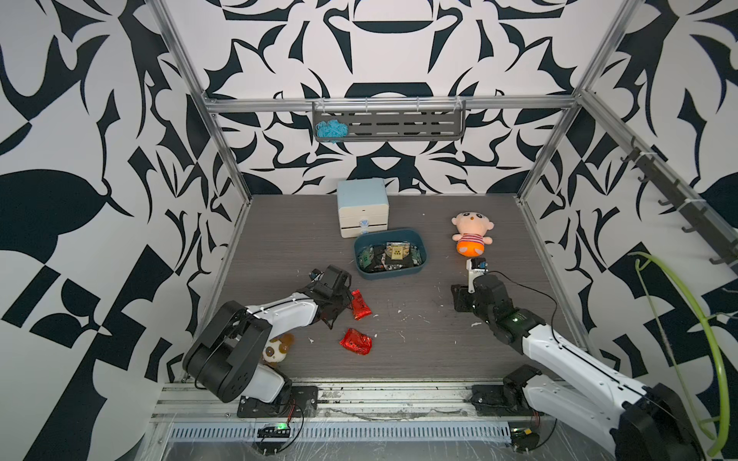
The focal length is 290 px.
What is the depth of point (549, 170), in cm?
110.6
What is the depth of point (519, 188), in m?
1.24
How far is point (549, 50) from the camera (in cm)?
83.5
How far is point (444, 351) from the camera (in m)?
0.84
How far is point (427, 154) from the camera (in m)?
1.12
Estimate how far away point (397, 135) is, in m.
0.98
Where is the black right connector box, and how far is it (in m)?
(523, 440), 0.725 m
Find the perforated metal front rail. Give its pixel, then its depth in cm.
(179, 431), 71.5 cm
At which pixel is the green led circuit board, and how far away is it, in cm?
(282, 430), 74.0 cm
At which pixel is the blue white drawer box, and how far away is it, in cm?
(364, 205), 98.4 cm
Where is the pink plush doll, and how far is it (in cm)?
(471, 239), 101.4 cm
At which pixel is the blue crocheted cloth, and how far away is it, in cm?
(333, 130), 92.5 cm
